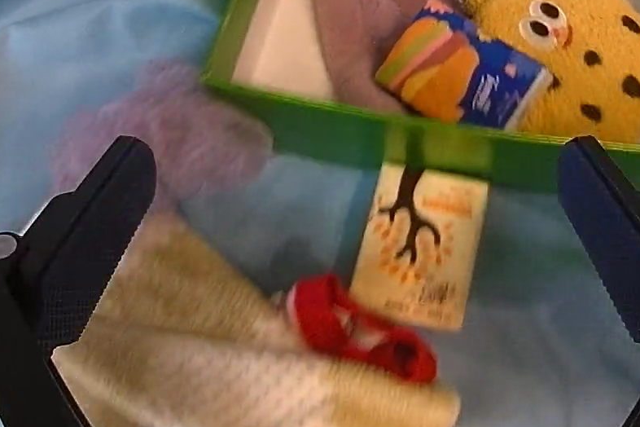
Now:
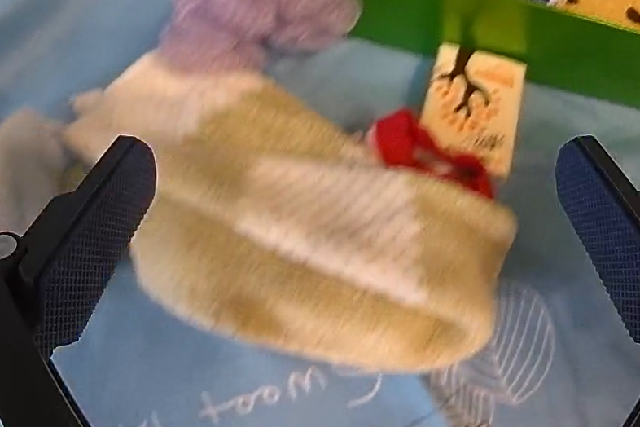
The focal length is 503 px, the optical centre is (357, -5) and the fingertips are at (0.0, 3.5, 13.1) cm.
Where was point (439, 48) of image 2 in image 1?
[380, 169]
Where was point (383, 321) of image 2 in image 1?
out of view
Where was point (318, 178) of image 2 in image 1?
[225, 366]
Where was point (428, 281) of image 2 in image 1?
out of view
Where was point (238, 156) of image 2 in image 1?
[138, 338]
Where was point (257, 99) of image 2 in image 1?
[161, 260]
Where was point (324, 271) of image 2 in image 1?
out of view
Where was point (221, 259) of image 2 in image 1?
out of view
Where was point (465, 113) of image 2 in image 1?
[409, 258]
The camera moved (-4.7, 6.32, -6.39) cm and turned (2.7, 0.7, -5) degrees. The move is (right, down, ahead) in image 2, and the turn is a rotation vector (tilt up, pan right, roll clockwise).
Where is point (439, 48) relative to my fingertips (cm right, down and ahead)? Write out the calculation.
In image 1: (380, 169)
Lens distortion: small
Without the rotation = (380, 169) rotated by (-2.7, -0.7, 5) degrees = (358, 197)
Shift in y = 197 - 48 = 149 px
Pixels from centre = 197 - (-5) = 202 px
Depth = (focal length * move down - pixels from centre * move ahead) / shift = (503 * 6.32 - 202 * (-6.39)) / 149 = (3178.96 - (-1290.78)) / 149 = 4469.74 / 149 = 30.0 cm
Right of the camera = (x - centre x) * depth / focal length = (439 - 357) * 30.0 / 503 = 4.9 cm
Down from the camera = (y - centre y) * depth / focal length = (48 - (-5)) * 30.0 / 503 = 3.2 cm
From the fingertips = (right, down, depth) - fingertips = (4.9, 3.2, 30.0) - (0.0, 3.5, 13.1) = (4.9, -0.3, 16.9) cm
Between the fingers? no
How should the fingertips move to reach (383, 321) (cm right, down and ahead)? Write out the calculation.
In image 1: out of view, so can't triangulate
Estimated depth: about 15.8 cm
Right of the camera: about 1.0 cm
Down from the camera: about 12.0 cm
From the fingertips = (right, down, depth) - fingertips = (1.0, 12.0, 15.8) - (0.0, 3.5, 13.1) = (1.0, 8.5, 2.7) cm
Between the fingers? no
